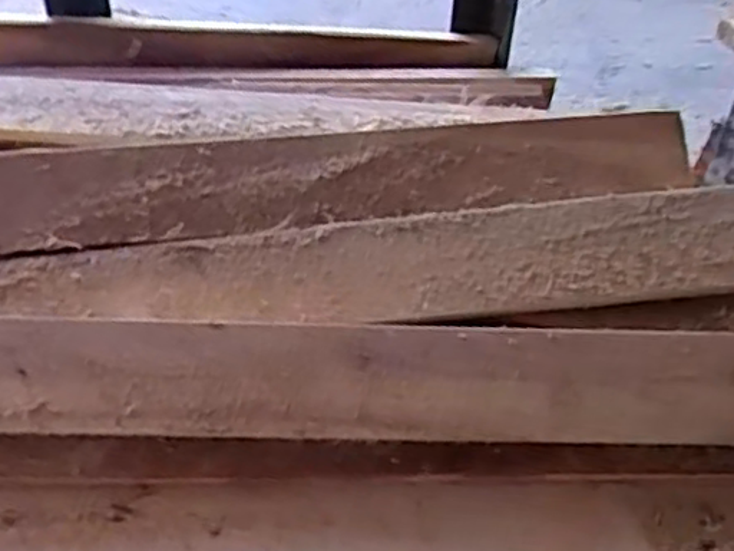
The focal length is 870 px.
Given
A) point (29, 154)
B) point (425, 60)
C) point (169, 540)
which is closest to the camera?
point (169, 540)

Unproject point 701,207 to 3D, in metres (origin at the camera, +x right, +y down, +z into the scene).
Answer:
(0.201, -0.041, 0.529)

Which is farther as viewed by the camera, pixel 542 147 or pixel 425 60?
pixel 425 60

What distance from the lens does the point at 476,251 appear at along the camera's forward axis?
1.700ft

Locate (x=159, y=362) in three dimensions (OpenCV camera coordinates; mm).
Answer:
(-114, 48, 478)

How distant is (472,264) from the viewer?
51.6 cm

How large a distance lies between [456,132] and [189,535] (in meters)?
0.289

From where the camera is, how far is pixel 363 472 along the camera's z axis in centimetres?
49.5

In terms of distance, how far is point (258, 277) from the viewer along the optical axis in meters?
0.514

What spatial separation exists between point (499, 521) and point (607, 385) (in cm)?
9.7

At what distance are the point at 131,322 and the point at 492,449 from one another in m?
0.214

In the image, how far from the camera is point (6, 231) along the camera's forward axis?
51.4cm

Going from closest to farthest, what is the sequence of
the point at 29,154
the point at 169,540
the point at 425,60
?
the point at 169,540 → the point at 29,154 → the point at 425,60

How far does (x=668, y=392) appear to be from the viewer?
494mm

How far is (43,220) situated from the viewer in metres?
0.524

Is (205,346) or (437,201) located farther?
(437,201)

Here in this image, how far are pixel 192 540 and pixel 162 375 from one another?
3.58 inches

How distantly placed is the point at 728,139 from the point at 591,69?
0.906 m

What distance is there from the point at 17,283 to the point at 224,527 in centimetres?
18.8

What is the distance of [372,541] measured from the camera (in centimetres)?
47.8

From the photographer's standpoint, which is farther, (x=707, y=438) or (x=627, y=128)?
(x=627, y=128)

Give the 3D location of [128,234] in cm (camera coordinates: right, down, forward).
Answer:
(-14.2, -2.4, 51.9)

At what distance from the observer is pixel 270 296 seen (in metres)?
0.510
